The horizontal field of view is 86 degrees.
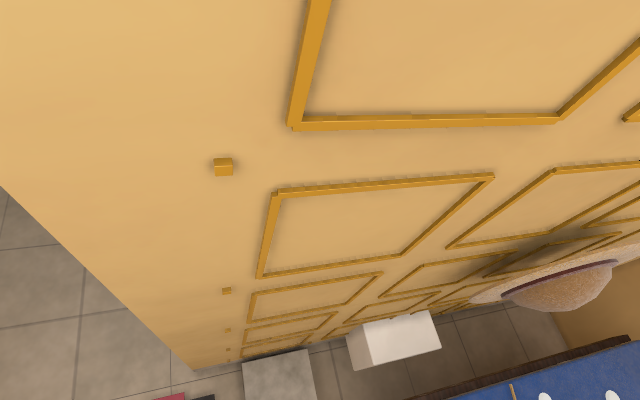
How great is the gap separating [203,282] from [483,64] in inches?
20.22

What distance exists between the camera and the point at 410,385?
76.75 inches

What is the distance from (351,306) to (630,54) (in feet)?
3.155

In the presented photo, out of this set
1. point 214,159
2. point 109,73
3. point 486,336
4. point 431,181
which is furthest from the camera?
point 486,336

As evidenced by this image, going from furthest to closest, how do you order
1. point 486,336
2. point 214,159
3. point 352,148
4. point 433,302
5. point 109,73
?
point 486,336 → point 433,302 → point 352,148 → point 214,159 → point 109,73

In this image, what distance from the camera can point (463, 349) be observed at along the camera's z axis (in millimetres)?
2125

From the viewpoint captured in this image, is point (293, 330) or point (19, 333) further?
point (19, 333)

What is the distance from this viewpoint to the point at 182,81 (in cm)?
22.6

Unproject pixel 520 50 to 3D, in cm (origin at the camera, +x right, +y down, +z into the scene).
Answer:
(15.8, -11.8, 27.1)

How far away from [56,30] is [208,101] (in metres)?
0.089

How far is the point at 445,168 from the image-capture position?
41.8 cm

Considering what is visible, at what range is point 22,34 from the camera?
17.9 cm

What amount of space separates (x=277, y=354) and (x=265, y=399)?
0.263 m

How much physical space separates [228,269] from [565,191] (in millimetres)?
589

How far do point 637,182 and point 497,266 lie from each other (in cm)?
51.1

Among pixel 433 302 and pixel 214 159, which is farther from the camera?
pixel 433 302

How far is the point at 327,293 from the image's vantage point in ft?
2.856

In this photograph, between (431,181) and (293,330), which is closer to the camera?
(431,181)

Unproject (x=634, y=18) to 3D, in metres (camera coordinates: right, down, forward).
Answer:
(0.246, -0.142, 0.269)

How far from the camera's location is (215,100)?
24.6 centimetres

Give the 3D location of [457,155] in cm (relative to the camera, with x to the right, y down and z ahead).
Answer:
(15.9, -5.1, 39.7)

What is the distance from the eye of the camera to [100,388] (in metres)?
1.634

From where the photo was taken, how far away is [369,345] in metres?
1.541
